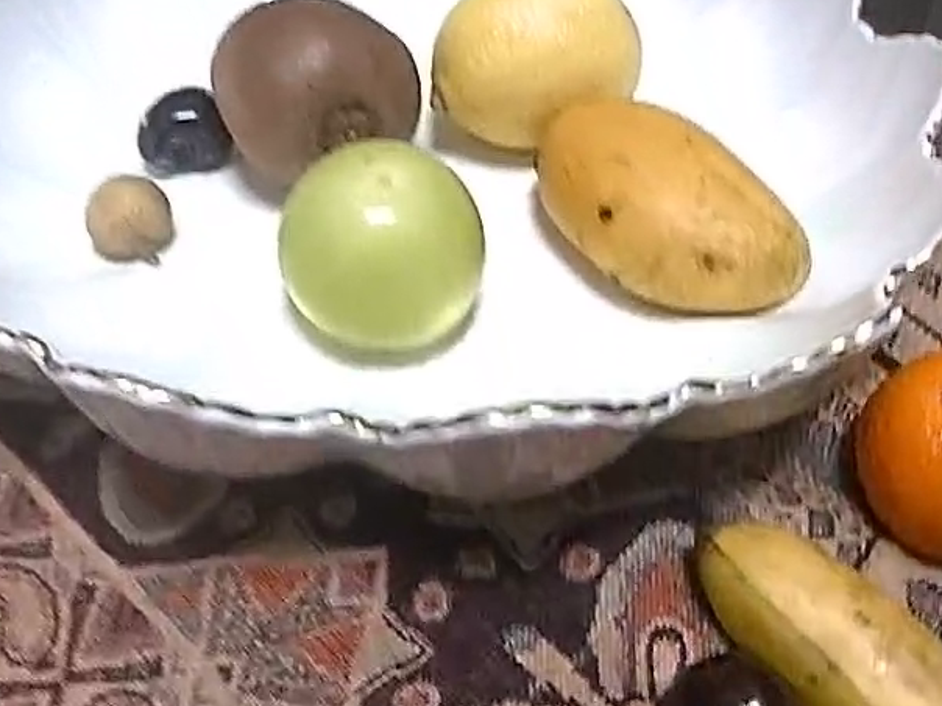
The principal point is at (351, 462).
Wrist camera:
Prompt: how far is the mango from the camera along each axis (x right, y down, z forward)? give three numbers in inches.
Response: (3.0, -2.5, 8.2)

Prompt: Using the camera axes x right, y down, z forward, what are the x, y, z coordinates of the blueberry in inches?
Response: (-1.8, -3.9, 10.3)

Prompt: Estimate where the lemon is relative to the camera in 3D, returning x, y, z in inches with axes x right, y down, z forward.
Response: (2.0, -4.5, 9.3)

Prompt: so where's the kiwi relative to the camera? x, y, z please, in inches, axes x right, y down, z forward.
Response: (-0.3, -3.9, 9.0)

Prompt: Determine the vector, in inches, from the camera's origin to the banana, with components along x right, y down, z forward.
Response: (3.8, 1.5, 6.1)

